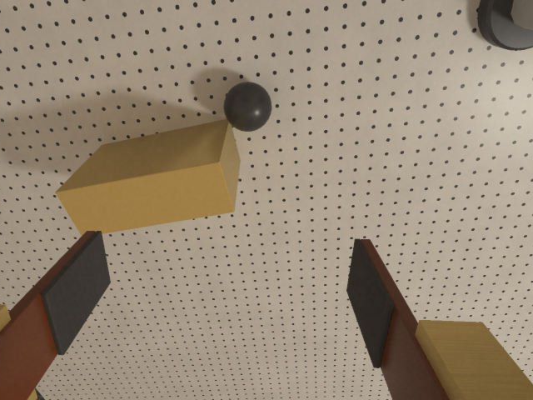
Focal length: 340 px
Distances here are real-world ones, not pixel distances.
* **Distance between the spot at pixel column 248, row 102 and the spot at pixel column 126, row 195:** 164 mm
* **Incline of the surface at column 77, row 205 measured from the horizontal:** 0 degrees
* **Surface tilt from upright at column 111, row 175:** 0 degrees
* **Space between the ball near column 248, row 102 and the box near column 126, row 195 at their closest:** 6 mm
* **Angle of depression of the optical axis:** 58 degrees
